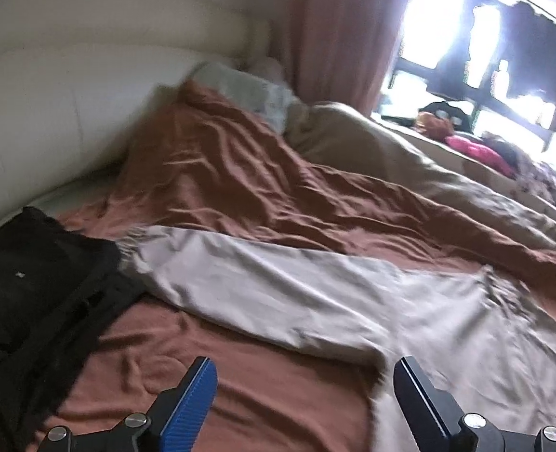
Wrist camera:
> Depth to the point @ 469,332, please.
40.4 centimetres.
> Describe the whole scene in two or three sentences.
A pale, light-coloured garment with a long sleeve stretched out to the left lies on a rumpled brown cover. Behind it are a padded pale surface, cushions or bedding, and a bright window with some colourful items near it. Dark gripper parts with blue edges show along the bottom, and a black object sits at the left.
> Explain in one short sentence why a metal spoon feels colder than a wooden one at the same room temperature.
Metal conducts heat away from your hand faster than wood does.
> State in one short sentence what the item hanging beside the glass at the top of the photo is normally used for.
A curtain is normally used to block light and give privacy at a window.
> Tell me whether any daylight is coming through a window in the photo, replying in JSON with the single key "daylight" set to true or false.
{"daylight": true}
